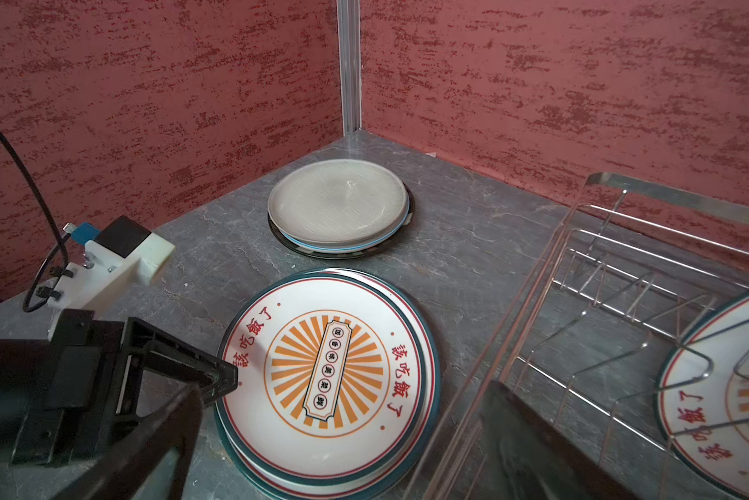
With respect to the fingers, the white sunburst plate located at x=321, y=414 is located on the left.
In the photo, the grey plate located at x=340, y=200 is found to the right of the gripper.
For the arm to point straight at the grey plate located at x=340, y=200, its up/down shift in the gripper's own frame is 64 millimetres down.
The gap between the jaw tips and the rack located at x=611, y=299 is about 381 millimetres.
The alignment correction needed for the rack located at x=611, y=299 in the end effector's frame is 310 millimetres right and 113 millimetres down.
